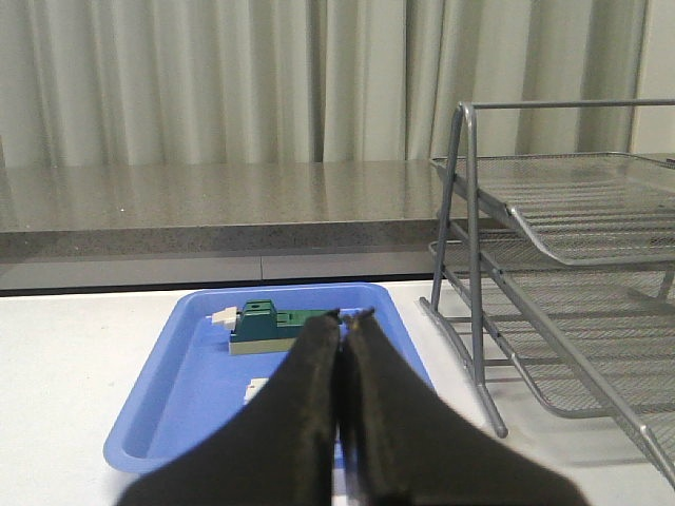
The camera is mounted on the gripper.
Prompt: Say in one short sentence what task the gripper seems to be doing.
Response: It seems to be reaching to pick up or place parts in a blue tray.

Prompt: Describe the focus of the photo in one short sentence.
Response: The dark gripper in the foreground is blurry, while the things behind it look fairly sharp.

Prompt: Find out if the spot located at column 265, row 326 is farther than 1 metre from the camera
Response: No.

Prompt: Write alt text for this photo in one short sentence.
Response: A dark gripper points toward a blue tray holding green and pale parts, beside a grey metal mesh rack.

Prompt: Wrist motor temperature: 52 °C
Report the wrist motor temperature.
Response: 52 °C

